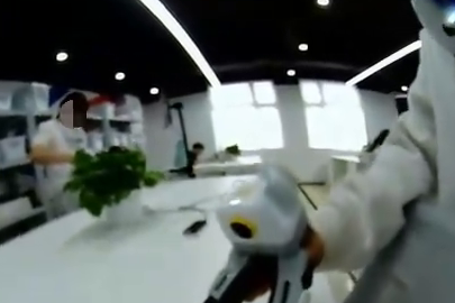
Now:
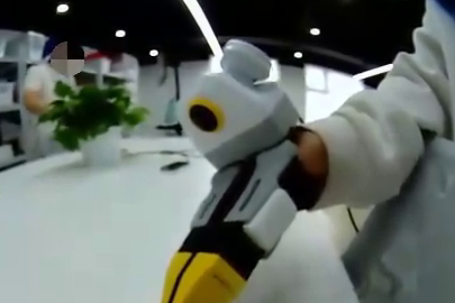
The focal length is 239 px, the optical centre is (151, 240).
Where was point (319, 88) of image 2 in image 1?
[316, 101]
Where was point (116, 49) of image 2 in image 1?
[117, 91]
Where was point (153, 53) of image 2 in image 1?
[154, 91]
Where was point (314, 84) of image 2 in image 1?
[310, 99]
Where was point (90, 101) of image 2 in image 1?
[110, 169]
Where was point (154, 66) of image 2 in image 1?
[156, 104]
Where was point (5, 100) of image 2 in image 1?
[18, 154]
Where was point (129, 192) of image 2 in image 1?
[161, 264]
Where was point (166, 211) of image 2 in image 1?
[197, 285]
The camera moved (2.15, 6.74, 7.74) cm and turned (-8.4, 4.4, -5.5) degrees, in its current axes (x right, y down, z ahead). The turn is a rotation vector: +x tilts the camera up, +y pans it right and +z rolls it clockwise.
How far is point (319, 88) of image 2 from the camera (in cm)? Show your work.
Same point in image 1: (316, 101)
Lens distortion: too large to triangulate
Depth ≈ 317.6 cm
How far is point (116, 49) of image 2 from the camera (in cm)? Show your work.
Same point in image 1: (117, 91)
Lens distortion: too large to triangulate
Depth ≈ 335.2 cm
